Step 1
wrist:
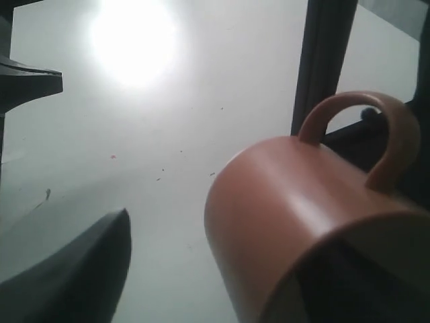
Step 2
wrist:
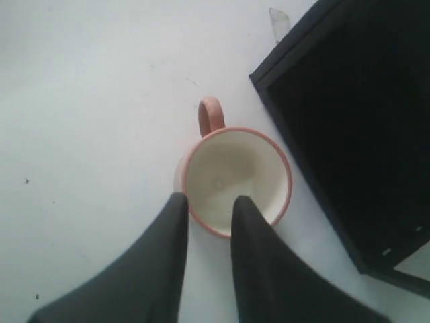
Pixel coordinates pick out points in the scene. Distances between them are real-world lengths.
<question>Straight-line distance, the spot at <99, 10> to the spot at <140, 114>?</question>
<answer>Just about 10.8cm.</answer>
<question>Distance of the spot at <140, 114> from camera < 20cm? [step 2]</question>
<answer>No</answer>
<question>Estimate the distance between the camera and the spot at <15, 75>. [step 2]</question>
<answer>The depth is 30.5cm.</answer>
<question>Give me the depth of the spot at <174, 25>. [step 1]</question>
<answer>The depth is 69.1cm.</answer>
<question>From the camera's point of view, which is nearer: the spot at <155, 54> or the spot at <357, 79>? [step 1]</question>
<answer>The spot at <357, 79> is closer to the camera.</answer>
